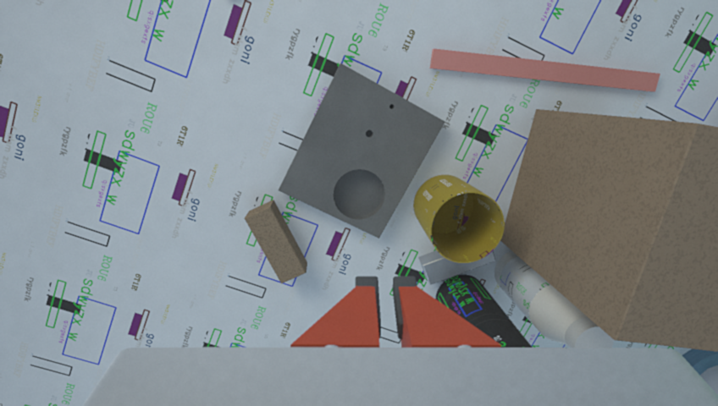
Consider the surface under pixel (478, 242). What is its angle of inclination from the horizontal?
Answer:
~89 deg
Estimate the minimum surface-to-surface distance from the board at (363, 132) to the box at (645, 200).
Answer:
~8.6 cm
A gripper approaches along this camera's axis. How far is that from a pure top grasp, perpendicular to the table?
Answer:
~16 deg
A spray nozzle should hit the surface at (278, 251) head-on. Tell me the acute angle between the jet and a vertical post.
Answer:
~0 deg
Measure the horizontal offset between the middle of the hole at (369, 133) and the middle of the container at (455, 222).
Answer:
~10.3 cm
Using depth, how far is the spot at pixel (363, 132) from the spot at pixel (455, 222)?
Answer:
~12.9 cm
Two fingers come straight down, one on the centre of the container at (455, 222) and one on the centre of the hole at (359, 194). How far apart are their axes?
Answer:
~8.5 cm
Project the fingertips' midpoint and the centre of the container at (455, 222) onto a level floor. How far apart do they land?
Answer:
~9.7 cm
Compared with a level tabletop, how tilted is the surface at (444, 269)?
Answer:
~0 deg
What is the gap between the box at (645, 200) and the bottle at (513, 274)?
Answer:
~0.6 cm
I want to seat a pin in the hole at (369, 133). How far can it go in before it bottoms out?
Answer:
~0.5 cm
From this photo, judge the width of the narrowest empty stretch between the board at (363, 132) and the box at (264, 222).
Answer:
~1.3 cm
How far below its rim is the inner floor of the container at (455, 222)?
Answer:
~6.7 cm
